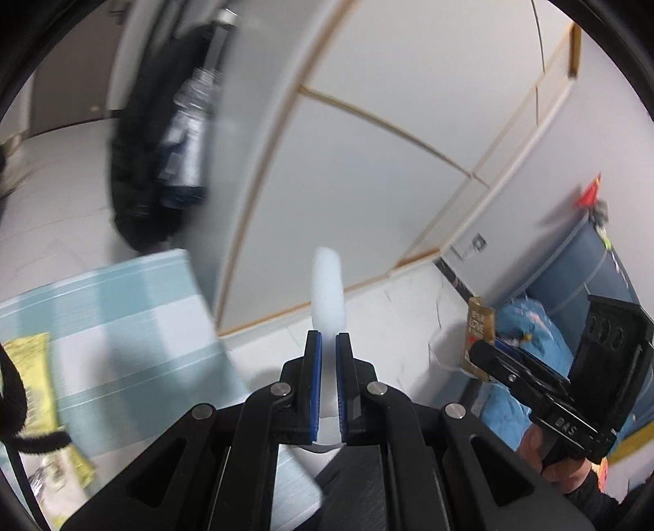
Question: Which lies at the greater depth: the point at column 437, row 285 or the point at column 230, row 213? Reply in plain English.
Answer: It's the point at column 437, row 285.

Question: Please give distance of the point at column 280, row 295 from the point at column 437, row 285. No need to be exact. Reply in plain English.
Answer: Best guess: 47 inches.

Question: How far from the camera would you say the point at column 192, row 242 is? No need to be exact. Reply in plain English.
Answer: Somewhere near 18 inches.

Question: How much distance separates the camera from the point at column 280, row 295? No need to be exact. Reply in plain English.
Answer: Roughly 24 inches.

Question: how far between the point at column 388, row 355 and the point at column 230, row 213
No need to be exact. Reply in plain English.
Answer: Estimated: 32 inches.

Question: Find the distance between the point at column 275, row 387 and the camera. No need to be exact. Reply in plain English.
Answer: Somewhere near 3 inches.

